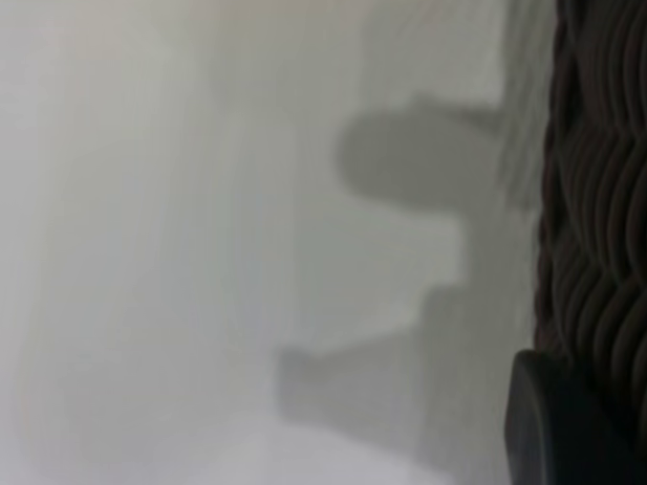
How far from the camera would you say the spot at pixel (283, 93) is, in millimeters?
Around 215mm.

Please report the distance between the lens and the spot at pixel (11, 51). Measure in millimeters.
Around 233mm.

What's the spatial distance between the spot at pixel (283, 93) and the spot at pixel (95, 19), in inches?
Around 2.8in.

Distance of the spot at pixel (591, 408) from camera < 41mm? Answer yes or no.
No.

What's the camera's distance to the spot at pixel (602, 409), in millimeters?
Around 104mm.

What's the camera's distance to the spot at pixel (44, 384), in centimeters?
Around 24.6cm.

